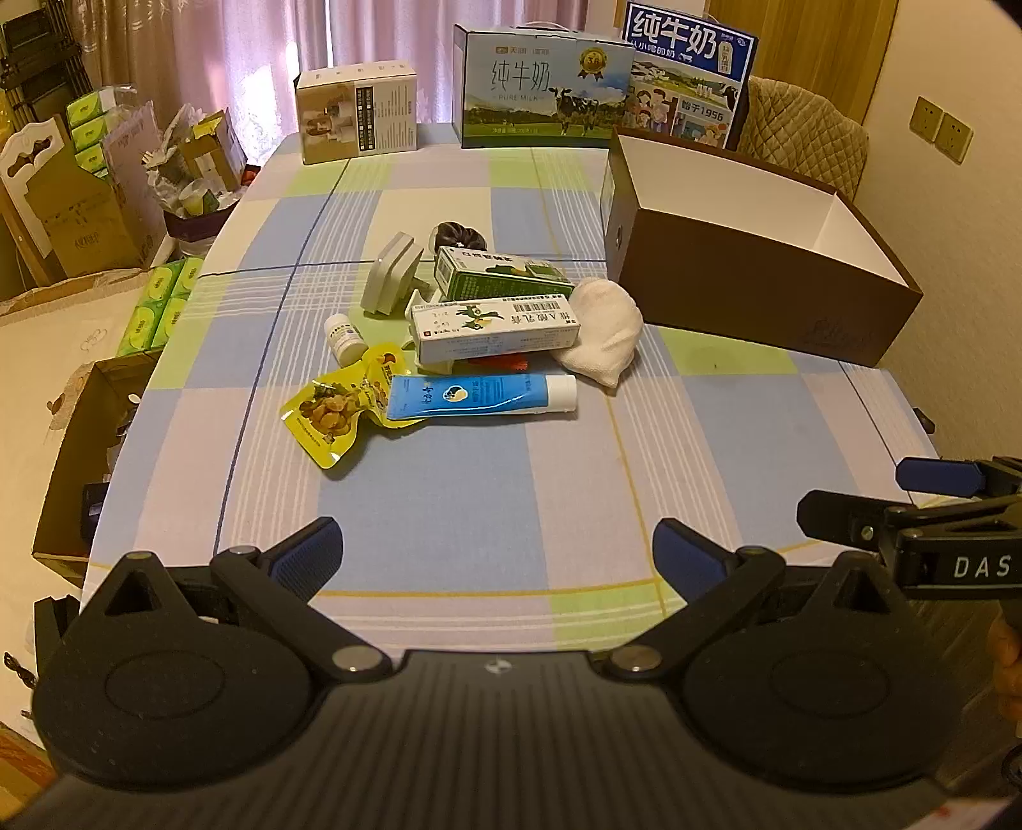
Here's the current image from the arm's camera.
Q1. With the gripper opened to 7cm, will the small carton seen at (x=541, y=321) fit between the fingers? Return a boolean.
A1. True

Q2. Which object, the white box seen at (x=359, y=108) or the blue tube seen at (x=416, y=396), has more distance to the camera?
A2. The white box.

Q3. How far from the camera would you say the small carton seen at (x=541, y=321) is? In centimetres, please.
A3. About 36.2cm.

